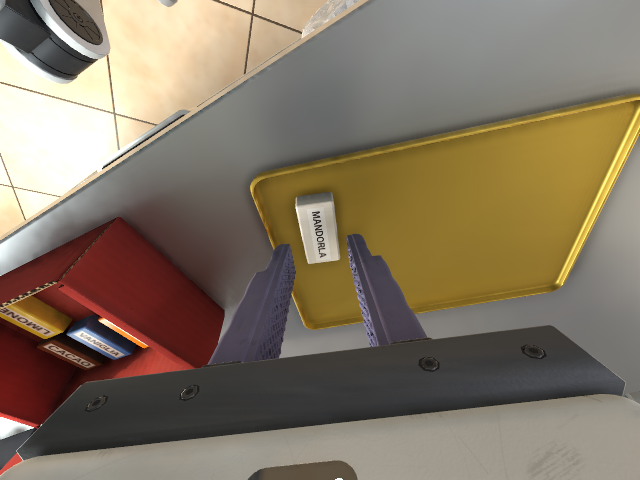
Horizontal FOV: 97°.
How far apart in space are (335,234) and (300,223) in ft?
0.095

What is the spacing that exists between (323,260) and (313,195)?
5.6 centimetres

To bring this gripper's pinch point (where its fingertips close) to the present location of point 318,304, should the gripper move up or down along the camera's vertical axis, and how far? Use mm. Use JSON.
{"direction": "down", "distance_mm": 57}

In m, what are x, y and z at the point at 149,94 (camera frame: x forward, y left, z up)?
(0.915, 0.550, 0.469)

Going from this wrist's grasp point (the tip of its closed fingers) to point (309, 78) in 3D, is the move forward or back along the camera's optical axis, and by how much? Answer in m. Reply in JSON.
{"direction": "back", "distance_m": 0.037}

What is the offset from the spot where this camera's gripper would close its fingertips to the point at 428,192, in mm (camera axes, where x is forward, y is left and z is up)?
(12, -84, 47)

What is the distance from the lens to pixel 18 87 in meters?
0.887

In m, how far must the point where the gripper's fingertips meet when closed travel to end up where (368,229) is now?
0.055

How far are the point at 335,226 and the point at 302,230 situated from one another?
2.5cm

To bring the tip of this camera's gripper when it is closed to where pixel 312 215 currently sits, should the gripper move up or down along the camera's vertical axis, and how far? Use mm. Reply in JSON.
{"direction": "up", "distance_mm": 28}

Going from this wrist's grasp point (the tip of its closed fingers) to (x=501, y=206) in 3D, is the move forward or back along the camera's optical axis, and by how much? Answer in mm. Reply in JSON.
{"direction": "forward", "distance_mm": 24}

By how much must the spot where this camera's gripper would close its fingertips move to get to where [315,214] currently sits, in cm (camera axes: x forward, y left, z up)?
(0.0, 0.4, 2.9)

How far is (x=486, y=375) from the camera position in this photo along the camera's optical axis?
2.43 inches

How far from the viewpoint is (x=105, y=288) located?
7.49 inches

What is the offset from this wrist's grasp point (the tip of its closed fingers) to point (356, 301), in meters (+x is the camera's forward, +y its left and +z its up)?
(0.090, -0.038, -0.054)

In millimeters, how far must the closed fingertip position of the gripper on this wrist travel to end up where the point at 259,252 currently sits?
71

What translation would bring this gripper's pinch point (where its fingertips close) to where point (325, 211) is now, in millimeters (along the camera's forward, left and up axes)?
(-1, -4, 31)

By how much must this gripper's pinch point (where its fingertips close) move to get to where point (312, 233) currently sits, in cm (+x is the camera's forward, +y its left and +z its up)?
(1.0, 0.6, 1.6)

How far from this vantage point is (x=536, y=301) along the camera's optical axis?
0.318m

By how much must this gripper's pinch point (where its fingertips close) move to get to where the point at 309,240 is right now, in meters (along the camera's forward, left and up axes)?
(0.015, 0.009, 0.010)
